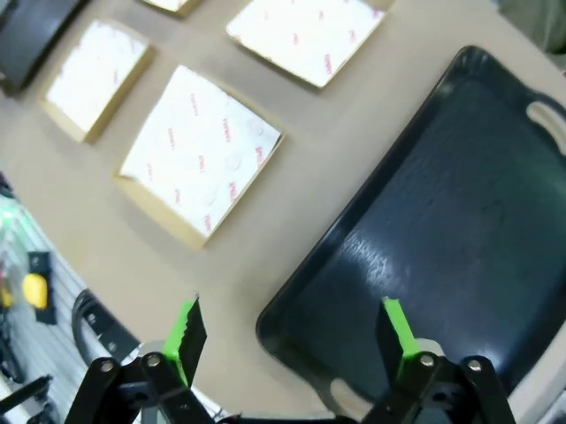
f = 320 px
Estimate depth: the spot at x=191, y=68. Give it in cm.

32.0

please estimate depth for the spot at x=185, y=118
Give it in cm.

31.3

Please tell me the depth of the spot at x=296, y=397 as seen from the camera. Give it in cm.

30.5

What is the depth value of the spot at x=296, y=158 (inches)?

12.1

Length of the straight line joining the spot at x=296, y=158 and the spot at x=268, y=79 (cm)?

9.0

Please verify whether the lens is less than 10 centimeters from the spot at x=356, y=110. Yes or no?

no

